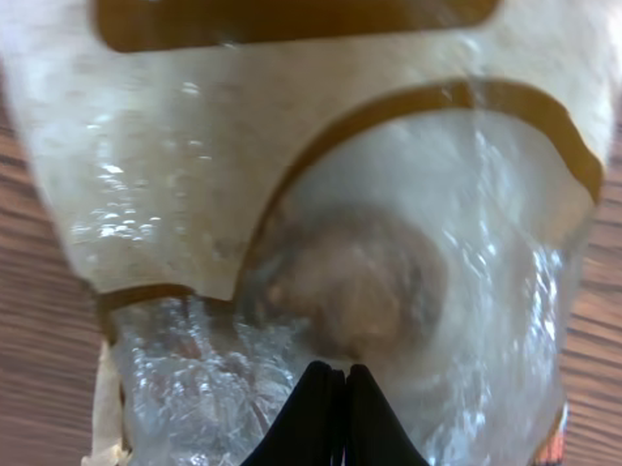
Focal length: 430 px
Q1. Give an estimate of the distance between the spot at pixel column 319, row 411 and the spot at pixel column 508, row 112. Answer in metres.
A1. About 0.082 m.

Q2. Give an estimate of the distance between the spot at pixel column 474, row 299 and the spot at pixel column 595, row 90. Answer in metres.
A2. About 0.060 m.

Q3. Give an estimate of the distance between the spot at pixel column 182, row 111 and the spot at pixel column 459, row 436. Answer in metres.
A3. About 0.122 m.

